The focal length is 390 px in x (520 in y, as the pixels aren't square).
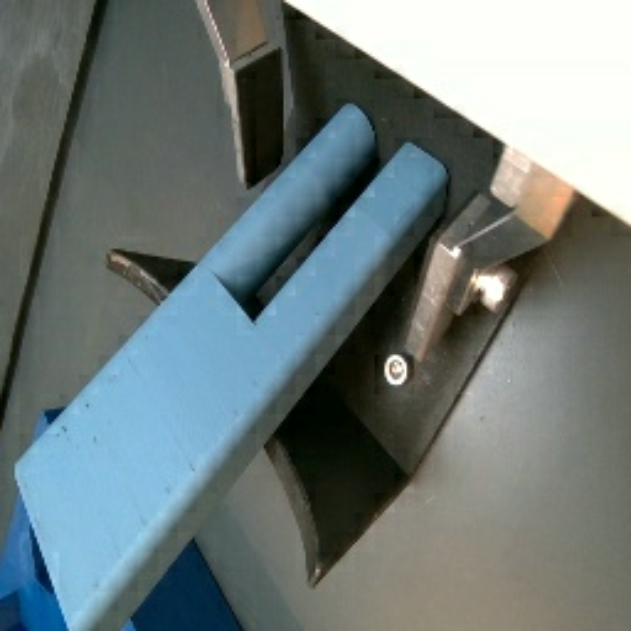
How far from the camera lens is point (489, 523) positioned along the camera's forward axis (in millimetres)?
145

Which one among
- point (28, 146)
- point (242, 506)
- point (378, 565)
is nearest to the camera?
point (378, 565)

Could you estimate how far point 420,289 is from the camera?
12.4cm

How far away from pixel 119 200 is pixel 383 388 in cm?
22.4

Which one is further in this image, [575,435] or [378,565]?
[378,565]

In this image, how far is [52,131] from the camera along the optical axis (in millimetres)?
310

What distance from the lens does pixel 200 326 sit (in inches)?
4.85

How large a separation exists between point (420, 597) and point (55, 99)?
359mm

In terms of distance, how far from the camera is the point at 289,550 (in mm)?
195

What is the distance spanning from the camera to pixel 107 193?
28.9 centimetres

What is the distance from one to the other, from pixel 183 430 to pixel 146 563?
0.03 metres

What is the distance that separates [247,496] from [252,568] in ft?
0.10

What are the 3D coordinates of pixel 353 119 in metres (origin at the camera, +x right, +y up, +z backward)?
(0.018, 0.058, -0.149)

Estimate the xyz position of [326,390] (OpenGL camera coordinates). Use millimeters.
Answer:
(8, -24, -168)

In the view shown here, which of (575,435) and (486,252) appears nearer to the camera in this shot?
(486,252)

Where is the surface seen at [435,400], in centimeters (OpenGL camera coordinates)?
(4.9, -2.4, -14.9)

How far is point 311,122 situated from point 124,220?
16.6 centimetres

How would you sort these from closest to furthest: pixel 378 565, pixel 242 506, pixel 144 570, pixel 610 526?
pixel 144 570 < pixel 610 526 < pixel 378 565 < pixel 242 506

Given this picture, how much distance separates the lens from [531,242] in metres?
0.10

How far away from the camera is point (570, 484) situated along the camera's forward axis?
13.1 cm

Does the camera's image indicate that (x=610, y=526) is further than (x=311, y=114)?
No

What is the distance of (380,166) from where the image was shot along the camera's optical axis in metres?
0.16

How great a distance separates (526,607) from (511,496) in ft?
0.10
